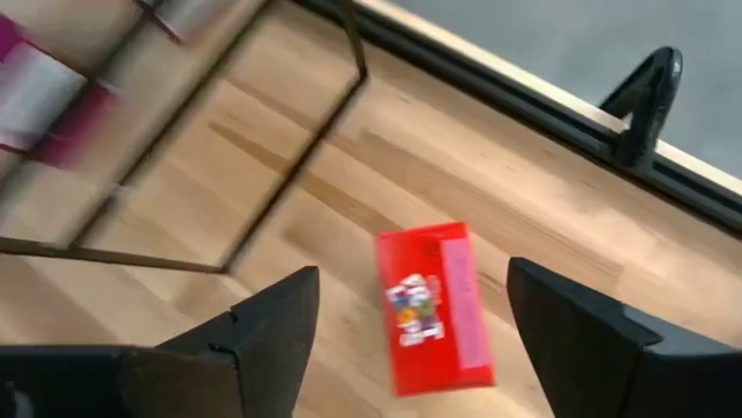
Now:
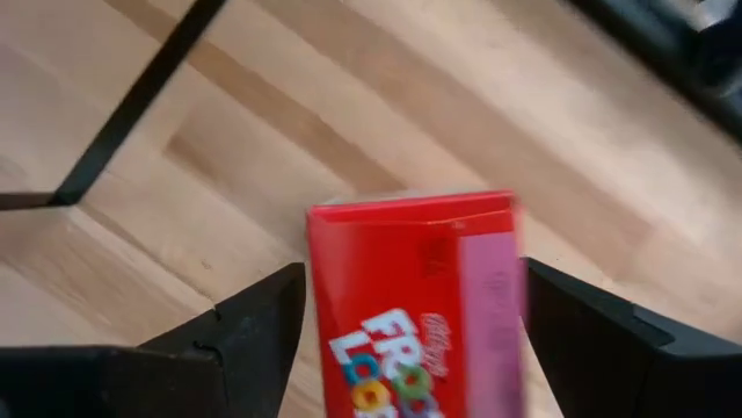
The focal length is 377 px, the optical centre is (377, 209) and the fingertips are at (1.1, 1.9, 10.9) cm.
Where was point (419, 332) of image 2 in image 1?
[427, 283]
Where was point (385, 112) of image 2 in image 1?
[418, 204]
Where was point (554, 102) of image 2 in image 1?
[531, 187]
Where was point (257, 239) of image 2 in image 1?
[339, 292]
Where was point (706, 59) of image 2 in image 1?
[623, 151]
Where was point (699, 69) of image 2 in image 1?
[621, 157]
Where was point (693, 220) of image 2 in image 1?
[654, 261]
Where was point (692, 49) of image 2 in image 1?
[613, 147]
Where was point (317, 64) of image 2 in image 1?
[373, 179]
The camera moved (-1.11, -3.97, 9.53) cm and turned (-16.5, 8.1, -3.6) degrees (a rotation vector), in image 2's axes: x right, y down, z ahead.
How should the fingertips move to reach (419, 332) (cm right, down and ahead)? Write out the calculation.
In image 1: (427, 283)
Lens distortion: small
Corrected for the turn = (427, 283) rotated by (16.5, -8.1, 3.6) degrees = (372, 174)
Parallax in y = 174 − 332 = -158 px
Pixels from centre = 174 − 209 = -35 px
Depth = (focal length × move down − pixels from centre × move ahead) / parallax = (377 × (-3.97) − (-35) × 9.53) / (-158) = (-1496.69 − (-333.55)) / (-158) = -1163.14 / (-158) = 7.4 cm
Right of the camera = (x − centre x) × depth / focal length = (419 − 377) × 7.4 / 377 = 0.8 cm
Down from the camera = (y − centre y) × depth / focal length = (332 − 209) × 7.4 / 377 = 2.4 cm
From the fingertips = (right, down, depth) − fingertips = (0.8, 2.4, 7.4) − (1.1, 1.9, 10.9) = (-0.3, 0.5, -3.5) cm
Between the fingers? maybe
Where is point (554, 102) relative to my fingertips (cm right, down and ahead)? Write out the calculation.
In image 1: (531, 187)
Lens distortion: small
Corrected for the turn = (531, 187) rotated by (16.5, -8.1, 3.6) degrees = (483, 85)
Parallax in x = 483 − 554 = -71 px
Pixels from centre = 483 − 377 = 106 px
Depth = (focal length × move right − pixels from centre × move ahead) / parallax = (377 × (-1.11) − 106 × 9.53) / (-71) = (-418.47 − 1010.18) / (-71) = -1428.65 / (-71) = 20.1 cm
Right of the camera = (x − centre x) × depth / focal length = (554 − 377) × 20.1 / 377 = 9.4 cm
Down from the camera = (y − centre y) × depth / focal length = (102 − 209) × 20.1 / 377 = -5.7 cm
From the fingertips = (right, down, depth) − fingertips = (9.4, -5.7, 20.1) − (1.1, 1.9, 10.9) = (8.3, -7.6, 9.2) cm
Between the fingers? no
